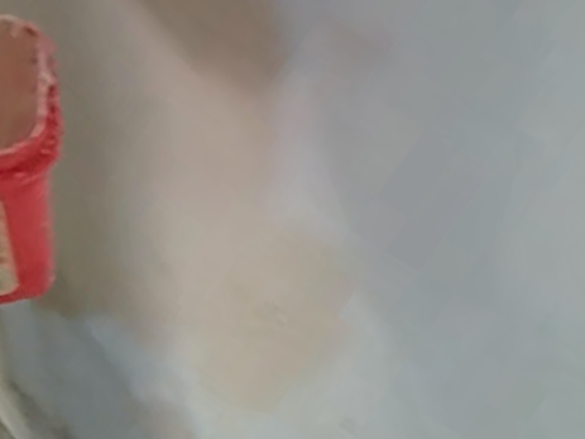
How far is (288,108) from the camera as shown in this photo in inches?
15.57

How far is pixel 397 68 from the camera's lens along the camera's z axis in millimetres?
332

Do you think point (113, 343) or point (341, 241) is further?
point (113, 343)

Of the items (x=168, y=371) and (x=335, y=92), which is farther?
(x=168, y=371)

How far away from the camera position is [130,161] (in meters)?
0.536

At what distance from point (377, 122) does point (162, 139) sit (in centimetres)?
18.0

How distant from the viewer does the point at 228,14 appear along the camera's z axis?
397 millimetres

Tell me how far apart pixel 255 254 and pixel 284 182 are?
7.2 centimetres

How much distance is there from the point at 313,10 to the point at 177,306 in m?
0.316

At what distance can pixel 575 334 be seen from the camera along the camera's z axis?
1.140 feet

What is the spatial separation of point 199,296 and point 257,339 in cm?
6.0

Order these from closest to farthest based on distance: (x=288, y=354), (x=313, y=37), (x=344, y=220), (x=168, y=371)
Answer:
1. (x=313, y=37)
2. (x=344, y=220)
3. (x=288, y=354)
4. (x=168, y=371)

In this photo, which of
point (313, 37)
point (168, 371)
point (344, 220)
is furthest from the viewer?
point (168, 371)

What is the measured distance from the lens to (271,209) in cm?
44.8

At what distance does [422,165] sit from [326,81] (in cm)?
6.1

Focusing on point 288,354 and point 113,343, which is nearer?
point 288,354

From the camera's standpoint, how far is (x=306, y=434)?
55.1 centimetres

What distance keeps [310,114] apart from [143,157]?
17.6 centimetres

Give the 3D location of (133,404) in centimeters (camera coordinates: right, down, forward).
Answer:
(-16.7, 19.1, 74.4)

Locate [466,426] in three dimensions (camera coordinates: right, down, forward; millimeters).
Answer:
(94, 116, 428)

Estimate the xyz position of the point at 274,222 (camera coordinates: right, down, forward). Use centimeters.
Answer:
(-1.3, 0.2, 45.1)

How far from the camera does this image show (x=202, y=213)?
49.9cm

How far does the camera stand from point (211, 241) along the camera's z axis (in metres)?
0.510
